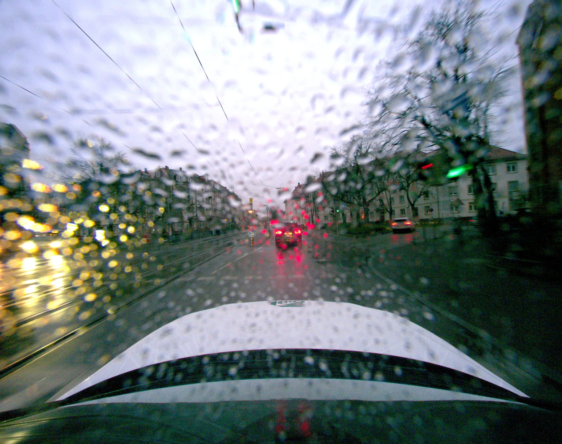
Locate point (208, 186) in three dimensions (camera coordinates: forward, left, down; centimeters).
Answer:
(6934, 2528, -1110)

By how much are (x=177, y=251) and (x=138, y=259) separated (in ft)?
8.43

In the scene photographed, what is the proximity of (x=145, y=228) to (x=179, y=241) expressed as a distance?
163 feet

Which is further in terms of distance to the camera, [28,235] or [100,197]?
[28,235]

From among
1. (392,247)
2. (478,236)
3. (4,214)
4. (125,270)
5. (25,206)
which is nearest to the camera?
(392,247)

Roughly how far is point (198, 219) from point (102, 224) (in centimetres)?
4623

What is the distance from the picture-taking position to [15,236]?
105 feet

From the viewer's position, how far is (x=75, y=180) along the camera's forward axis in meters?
24.1

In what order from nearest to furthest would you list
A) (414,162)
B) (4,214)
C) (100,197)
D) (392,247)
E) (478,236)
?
(414,162) → (392,247) → (478,236) → (100,197) → (4,214)

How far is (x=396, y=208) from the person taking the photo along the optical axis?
49.9 meters

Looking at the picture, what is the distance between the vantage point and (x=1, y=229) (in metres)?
31.3

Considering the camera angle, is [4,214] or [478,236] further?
[4,214]

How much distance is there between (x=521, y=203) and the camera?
248 inches

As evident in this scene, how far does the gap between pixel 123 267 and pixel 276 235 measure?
11.1 meters

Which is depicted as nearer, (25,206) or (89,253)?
(89,253)

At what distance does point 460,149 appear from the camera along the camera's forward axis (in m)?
3.99

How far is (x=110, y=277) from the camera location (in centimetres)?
1427

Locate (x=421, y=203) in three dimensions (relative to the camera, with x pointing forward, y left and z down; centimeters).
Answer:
(4311, -2794, -344)

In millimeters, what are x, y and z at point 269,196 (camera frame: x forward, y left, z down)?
(17141, 1271, -1989)

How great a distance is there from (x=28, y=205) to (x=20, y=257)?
26.6 m

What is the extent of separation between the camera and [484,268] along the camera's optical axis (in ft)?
17.8

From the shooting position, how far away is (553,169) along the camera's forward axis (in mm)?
8619

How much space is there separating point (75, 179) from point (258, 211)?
2336cm
